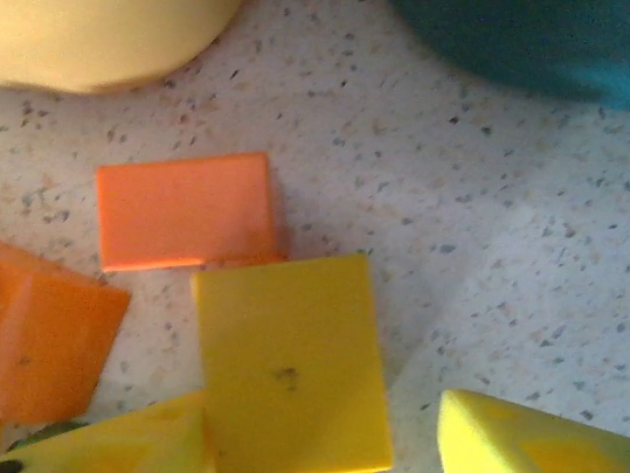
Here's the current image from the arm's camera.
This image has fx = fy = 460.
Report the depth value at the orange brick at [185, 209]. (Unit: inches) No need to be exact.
3 inches
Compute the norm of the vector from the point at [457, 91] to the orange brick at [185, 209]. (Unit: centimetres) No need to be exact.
7 centimetres
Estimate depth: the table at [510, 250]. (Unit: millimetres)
112 millimetres
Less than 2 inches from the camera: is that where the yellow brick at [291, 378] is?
No
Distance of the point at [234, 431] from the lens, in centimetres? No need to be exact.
8 centimetres
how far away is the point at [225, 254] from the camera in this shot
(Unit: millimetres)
82 millimetres
